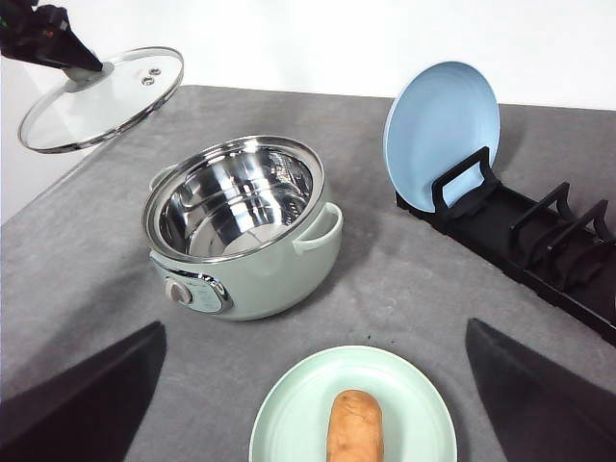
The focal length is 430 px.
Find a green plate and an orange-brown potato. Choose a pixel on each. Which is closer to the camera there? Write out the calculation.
Green plate: pixel (290, 430), depth: about 45.7 cm
Orange-brown potato: pixel (356, 427), depth: about 40.0 cm
Depths: 40.0 < 45.7
Answer: orange-brown potato
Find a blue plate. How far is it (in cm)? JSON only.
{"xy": [444, 117], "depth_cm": 60.4}
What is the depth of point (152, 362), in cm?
11.1
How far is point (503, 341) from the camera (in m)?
0.109
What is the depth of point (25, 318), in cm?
66.1
